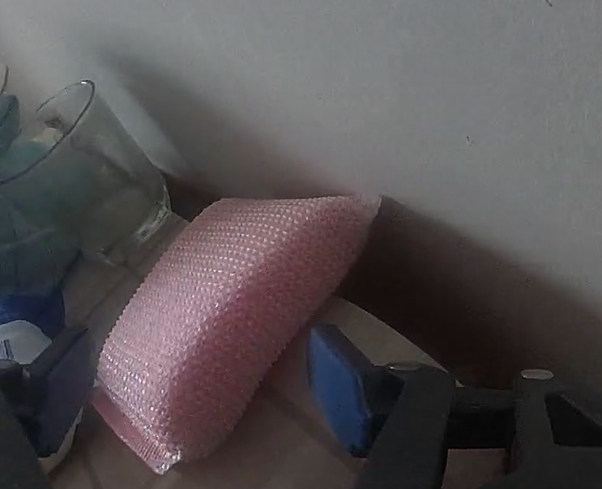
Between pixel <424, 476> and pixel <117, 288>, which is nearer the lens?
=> Pixel <424, 476>.
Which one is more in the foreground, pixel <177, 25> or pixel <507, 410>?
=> Pixel <507, 410>.
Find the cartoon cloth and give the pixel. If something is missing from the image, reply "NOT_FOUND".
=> NOT_FOUND
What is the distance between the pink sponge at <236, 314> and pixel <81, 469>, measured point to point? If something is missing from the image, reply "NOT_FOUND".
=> Approximately 3.9 inches.
